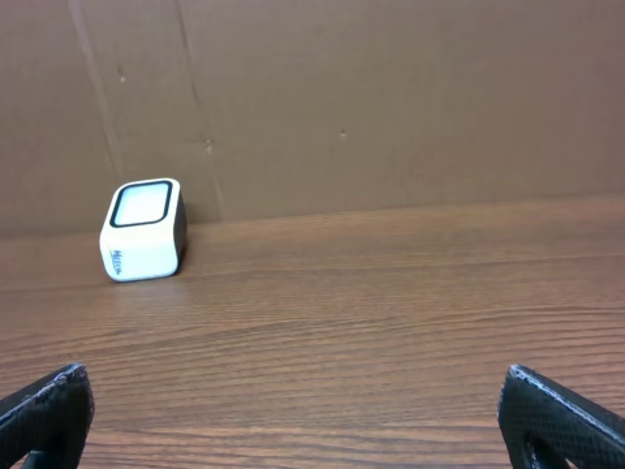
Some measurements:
Comparing the point at (x=317, y=358) and the point at (x=39, y=330), the smaller distance from the camera belongs to the point at (x=317, y=358).
Measured in 3D, the distance from the point at (x=568, y=314) to the point at (x=317, y=358) is nine inches.
A string stretched from the point at (x=417, y=249) to the point at (x=116, y=377) would measure fourteen inches.
The distance of the point at (x=197, y=361) from the point at (x=7, y=426) is about thirteen inches.
Measured from the camera, the farther of the point at (x=417, y=249) and the point at (x=197, y=361) is the point at (x=417, y=249).
Comparing the point at (x=568, y=314) and the point at (x=7, y=426), the smaller distance from the camera belongs to the point at (x=7, y=426).
The camera sees the point at (x=116, y=377) at a depth of fourteen inches.
